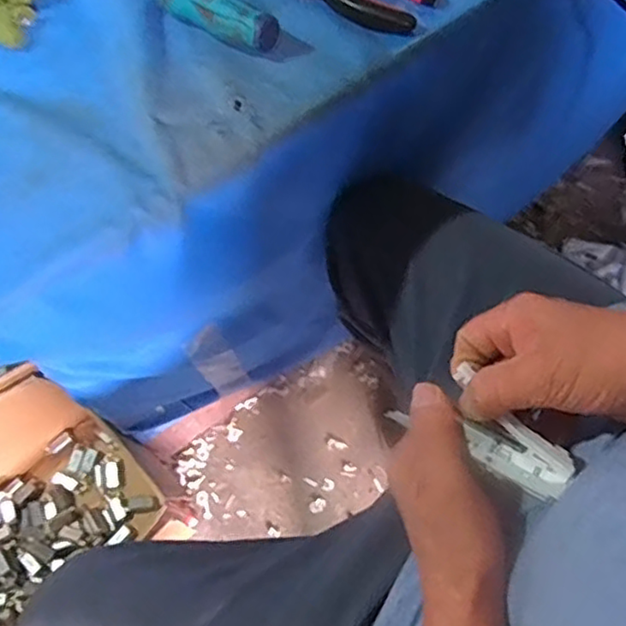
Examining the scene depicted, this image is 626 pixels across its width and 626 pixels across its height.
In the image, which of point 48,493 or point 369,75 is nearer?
point 369,75

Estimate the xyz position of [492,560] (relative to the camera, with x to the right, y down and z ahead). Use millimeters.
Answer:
(90, 123, 327)

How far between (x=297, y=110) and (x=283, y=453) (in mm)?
651

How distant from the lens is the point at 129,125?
434 millimetres

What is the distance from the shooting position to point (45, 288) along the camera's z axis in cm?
40.4

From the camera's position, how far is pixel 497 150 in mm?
628

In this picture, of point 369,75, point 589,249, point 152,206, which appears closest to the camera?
point 152,206

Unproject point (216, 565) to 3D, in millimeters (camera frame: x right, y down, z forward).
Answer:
(-69, 180, 476)

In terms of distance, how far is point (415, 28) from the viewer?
45.9 cm

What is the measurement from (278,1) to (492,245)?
0.828ft

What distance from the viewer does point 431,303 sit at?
0.532m

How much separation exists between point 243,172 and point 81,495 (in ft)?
2.245

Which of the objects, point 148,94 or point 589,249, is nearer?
point 148,94

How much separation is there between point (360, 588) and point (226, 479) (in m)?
0.582

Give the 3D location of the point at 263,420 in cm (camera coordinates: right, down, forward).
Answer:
(-7.6, 16.4, 100.7)

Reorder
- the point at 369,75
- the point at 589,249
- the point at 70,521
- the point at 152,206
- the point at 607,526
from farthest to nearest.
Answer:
1. the point at 589,249
2. the point at 70,521
3. the point at 369,75
4. the point at 152,206
5. the point at 607,526

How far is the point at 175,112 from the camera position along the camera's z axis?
43.8 centimetres

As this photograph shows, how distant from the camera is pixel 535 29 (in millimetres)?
531

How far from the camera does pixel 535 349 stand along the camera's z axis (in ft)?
1.090

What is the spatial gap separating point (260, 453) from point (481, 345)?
2.218 ft

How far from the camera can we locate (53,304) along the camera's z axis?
419mm

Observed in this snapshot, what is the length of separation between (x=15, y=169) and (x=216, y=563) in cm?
30.6
